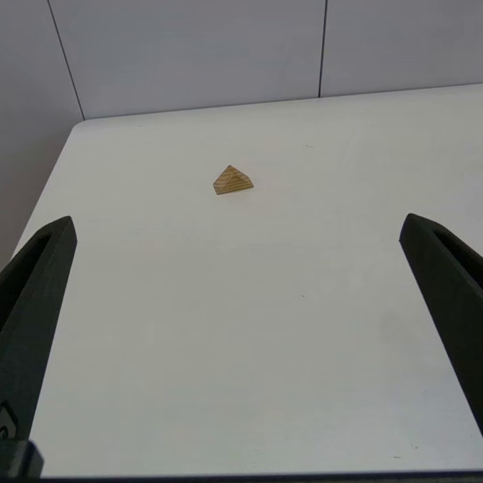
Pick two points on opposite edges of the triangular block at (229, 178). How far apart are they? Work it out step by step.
True span: about 4.2 cm
Opposite edges: (214, 182), (246, 175)
Apparent span = sqrt((246 - 214)^2 + (182 - 175)^2) = 33 px
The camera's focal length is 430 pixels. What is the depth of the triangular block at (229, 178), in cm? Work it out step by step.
Depth = focal length * true span / apparent span = 430 * 4.2 / 33 = 54.7 cm
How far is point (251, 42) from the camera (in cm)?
64.8
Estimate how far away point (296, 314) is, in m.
0.395
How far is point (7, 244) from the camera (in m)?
0.921
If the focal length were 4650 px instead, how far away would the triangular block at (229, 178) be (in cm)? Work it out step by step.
Depth = focal length * true span / apparent span = 4650 * 4.2 / 33 = 591.8 cm
